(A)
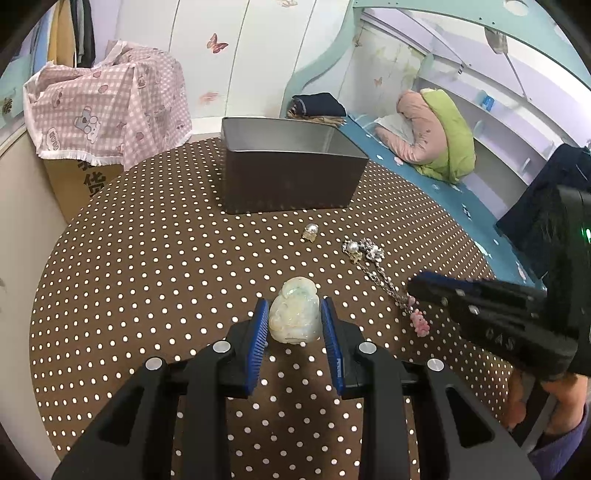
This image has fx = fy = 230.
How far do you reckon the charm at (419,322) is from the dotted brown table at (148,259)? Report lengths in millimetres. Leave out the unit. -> 240
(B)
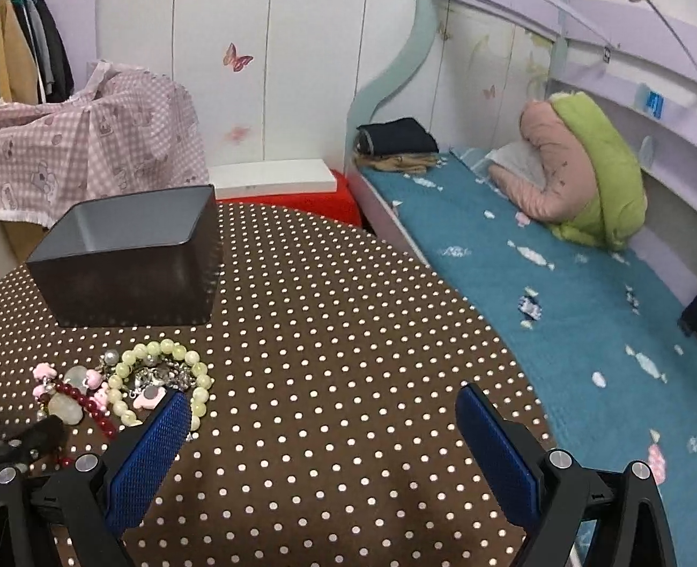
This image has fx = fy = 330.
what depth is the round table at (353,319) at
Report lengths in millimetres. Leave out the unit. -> 241
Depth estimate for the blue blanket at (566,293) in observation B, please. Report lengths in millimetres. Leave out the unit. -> 803
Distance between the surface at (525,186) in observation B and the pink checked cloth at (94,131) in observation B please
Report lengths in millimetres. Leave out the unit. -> 1449
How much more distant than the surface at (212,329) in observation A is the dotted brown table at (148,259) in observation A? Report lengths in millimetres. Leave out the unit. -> 21
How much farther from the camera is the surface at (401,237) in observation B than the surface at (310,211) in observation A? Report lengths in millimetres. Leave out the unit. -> 759
